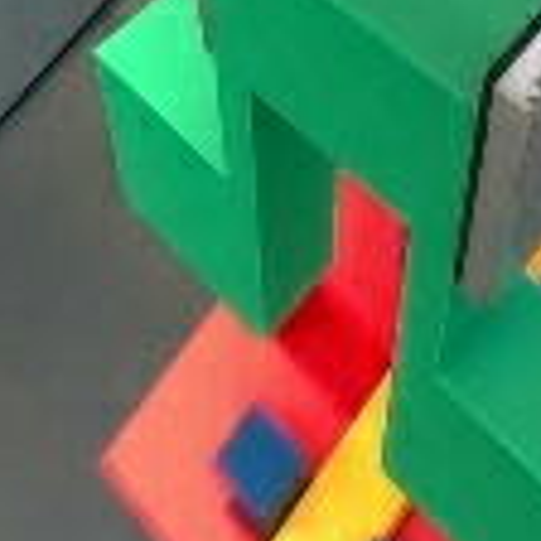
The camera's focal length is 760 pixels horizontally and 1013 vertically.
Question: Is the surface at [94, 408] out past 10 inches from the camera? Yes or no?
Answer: yes

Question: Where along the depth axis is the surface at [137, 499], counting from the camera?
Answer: 15.3 inches

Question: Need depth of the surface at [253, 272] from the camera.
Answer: 7.6 inches

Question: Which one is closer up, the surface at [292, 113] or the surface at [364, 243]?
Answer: the surface at [292, 113]

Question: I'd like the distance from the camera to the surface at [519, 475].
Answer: 5.8 inches

